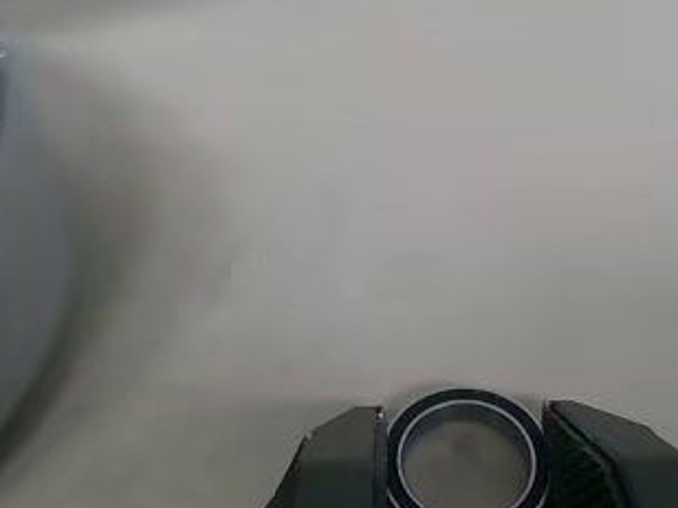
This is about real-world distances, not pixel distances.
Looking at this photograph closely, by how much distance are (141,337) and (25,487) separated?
0.95 inches

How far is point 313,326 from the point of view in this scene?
0.12 metres

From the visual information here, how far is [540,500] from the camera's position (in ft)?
0.31

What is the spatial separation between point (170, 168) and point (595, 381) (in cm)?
6.9

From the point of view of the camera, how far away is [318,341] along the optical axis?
0.11 meters

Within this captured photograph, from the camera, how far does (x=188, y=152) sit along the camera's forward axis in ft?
0.44

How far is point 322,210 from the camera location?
12.7 cm

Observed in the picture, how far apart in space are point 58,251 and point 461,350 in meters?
0.05

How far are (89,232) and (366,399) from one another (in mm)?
49

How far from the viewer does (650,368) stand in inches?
4.22

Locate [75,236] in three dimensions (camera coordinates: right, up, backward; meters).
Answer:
(-0.037, 0.002, -0.126)

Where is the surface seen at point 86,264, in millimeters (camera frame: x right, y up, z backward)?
(-35, -2, -123)

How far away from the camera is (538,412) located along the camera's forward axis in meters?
0.10

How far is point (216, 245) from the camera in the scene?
0.409ft

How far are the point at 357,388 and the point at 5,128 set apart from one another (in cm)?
5.1

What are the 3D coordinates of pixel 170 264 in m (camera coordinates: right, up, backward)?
(-0.023, -0.002, -0.123)

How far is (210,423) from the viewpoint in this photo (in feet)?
0.35

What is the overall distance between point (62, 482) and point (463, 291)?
0.185 feet
